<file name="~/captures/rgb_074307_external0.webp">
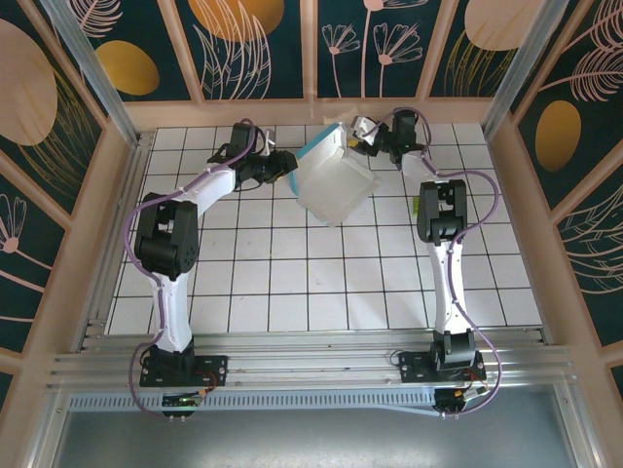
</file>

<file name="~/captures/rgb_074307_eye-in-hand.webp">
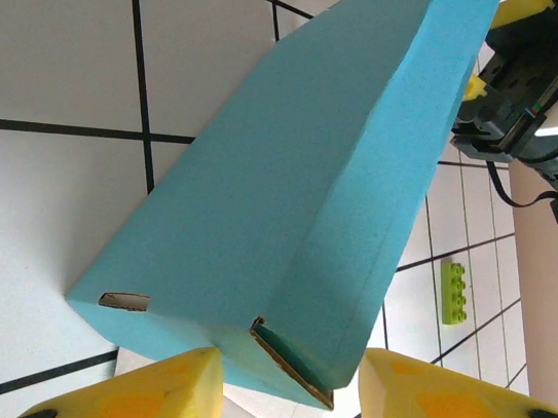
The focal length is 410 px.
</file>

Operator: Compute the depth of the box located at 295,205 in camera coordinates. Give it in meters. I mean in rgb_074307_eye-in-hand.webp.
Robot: Looks like 0.104 metres.
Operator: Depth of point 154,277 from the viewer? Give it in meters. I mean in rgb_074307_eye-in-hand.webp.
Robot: I'd say 0.128 metres.
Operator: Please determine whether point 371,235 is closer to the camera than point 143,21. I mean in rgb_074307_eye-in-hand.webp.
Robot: yep
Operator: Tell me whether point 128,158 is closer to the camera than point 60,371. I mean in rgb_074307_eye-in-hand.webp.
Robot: nope
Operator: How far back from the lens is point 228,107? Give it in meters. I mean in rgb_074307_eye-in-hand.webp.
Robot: 0.229 metres, roughly.
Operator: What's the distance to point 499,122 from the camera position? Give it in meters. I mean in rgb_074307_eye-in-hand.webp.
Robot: The camera is 0.234 metres from point 499,122.
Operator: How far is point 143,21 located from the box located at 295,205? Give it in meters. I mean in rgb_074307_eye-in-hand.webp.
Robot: Estimated: 0.156 metres.
